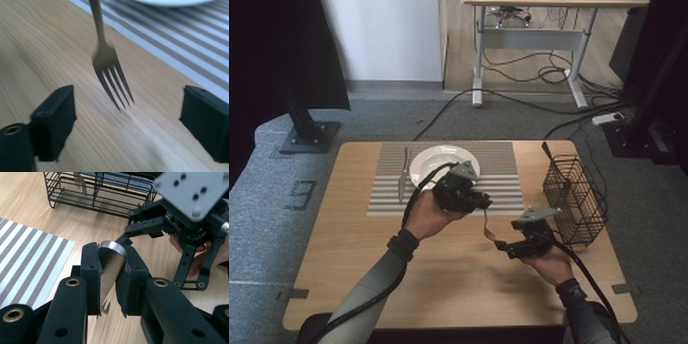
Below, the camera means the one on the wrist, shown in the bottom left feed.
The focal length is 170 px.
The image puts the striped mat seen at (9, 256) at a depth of 286 mm.
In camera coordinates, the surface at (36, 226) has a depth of 331 mm.
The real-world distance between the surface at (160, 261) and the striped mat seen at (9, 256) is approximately 281 mm.
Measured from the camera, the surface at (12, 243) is 301 mm away.
